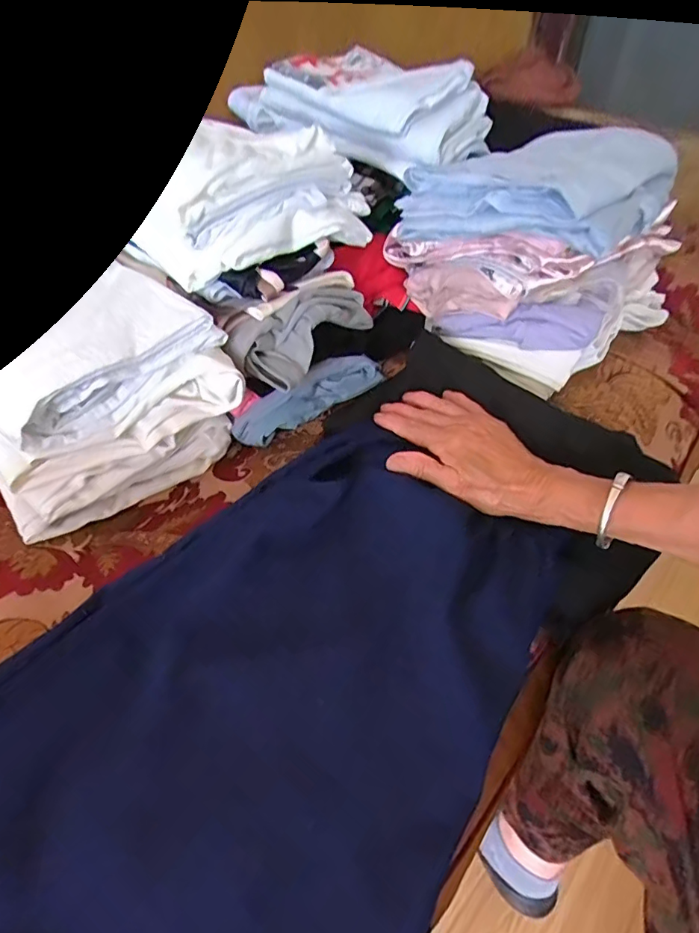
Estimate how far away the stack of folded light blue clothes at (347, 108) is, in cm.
65.8
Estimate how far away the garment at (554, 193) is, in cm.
57.7
